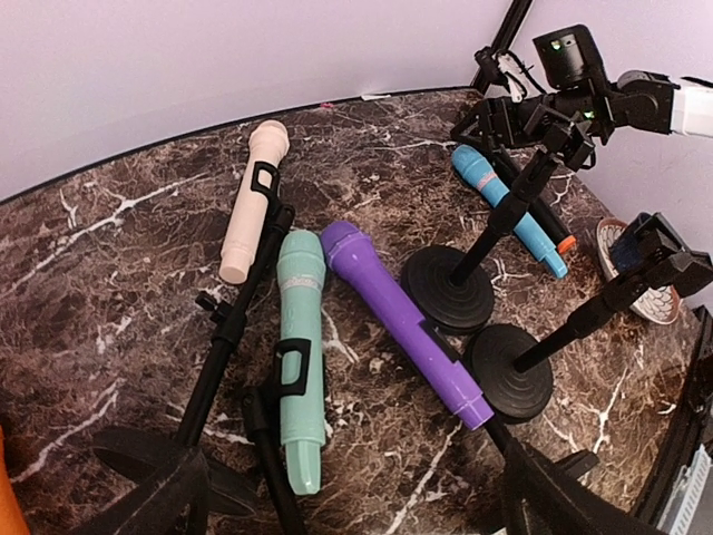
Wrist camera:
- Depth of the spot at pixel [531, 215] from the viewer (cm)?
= 52.0
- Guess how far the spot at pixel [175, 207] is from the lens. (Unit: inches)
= 15.3
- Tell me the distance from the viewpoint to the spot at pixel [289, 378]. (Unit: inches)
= 10.5
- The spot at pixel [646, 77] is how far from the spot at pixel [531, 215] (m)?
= 0.270
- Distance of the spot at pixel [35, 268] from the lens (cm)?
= 30.3
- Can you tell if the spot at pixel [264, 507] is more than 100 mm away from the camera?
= Yes
